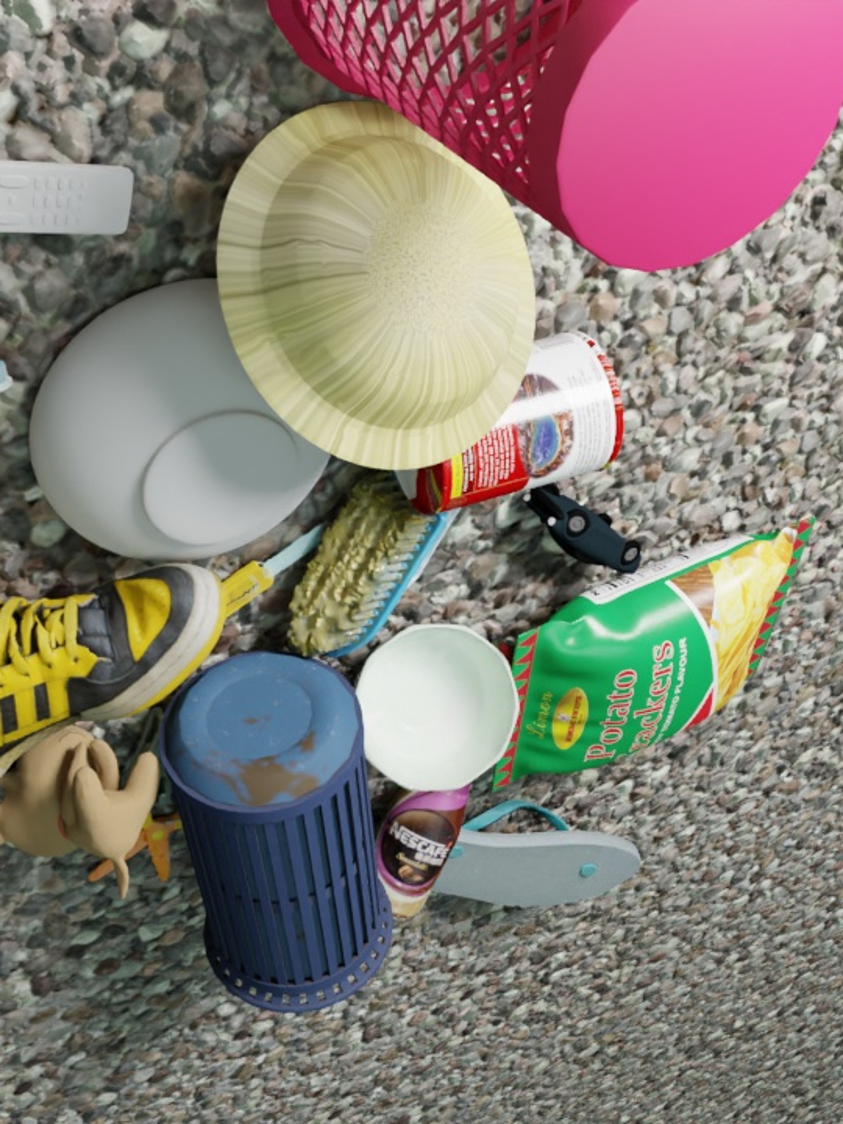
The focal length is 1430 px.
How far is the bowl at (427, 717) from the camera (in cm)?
99.9
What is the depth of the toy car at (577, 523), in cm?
97.9
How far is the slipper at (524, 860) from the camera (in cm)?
121.6
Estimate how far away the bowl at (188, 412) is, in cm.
77.7
